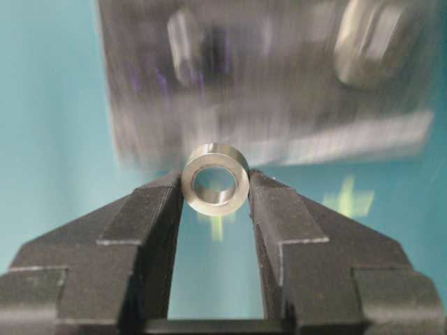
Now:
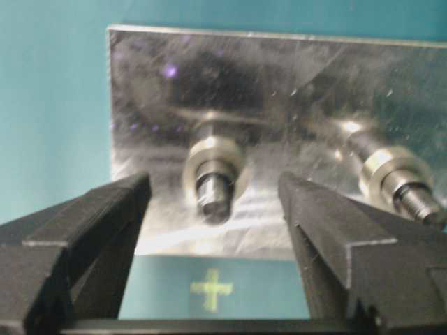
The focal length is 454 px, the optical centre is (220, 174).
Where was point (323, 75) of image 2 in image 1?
out of view
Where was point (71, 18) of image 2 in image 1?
out of view
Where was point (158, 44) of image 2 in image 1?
out of view
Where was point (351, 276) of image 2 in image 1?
on the gripper
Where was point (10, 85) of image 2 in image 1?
[13, 20]
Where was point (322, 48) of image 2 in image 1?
out of view
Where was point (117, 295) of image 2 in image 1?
on the gripper
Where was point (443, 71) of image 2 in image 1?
out of view
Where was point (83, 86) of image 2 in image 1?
[78, 13]
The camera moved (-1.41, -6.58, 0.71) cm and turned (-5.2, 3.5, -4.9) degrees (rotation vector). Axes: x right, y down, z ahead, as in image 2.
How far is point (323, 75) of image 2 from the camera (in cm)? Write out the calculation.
Same point in image 1: out of view, so can't triangulate
Estimated depth ≈ 17.9 cm
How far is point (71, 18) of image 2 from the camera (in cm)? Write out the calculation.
Same point in image 1: out of view, so can't triangulate
Estimated depth ≈ 19.2 cm
